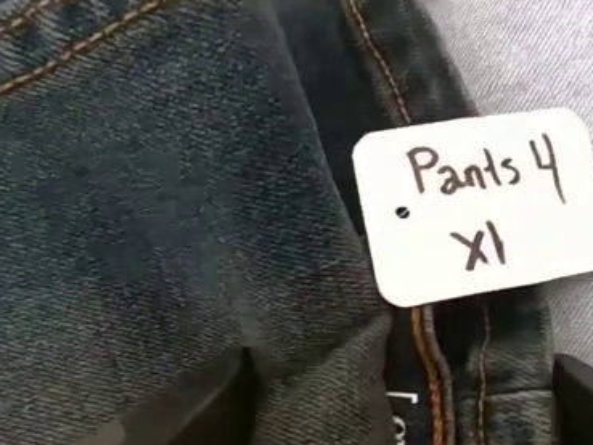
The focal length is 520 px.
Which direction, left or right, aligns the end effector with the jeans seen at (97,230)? left
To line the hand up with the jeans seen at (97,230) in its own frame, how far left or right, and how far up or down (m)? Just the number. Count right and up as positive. [-0.072, 0.025]
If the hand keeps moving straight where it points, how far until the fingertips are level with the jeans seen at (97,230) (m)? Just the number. 0.027
